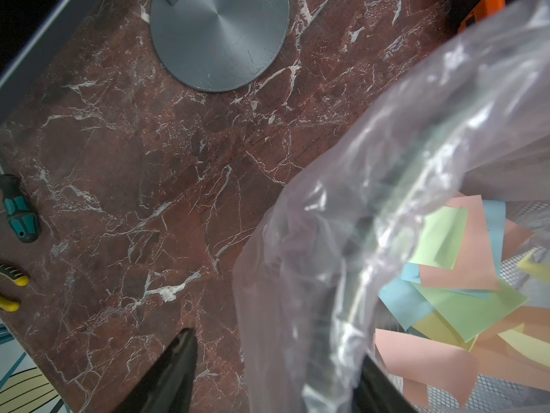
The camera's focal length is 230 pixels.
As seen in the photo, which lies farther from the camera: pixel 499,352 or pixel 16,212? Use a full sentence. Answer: In this photo, of pixel 499,352 and pixel 16,212, the more distant one is pixel 16,212.
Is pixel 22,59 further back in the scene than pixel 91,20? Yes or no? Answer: no
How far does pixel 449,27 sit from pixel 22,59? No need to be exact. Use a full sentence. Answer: Going straight from pixel 22,59 to pixel 449,27 covers 46 cm.
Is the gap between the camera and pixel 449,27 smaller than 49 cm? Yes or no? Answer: yes
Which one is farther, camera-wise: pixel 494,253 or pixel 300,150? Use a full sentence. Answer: Measured from the camera, the farther of pixel 494,253 and pixel 300,150 is pixel 300,150.
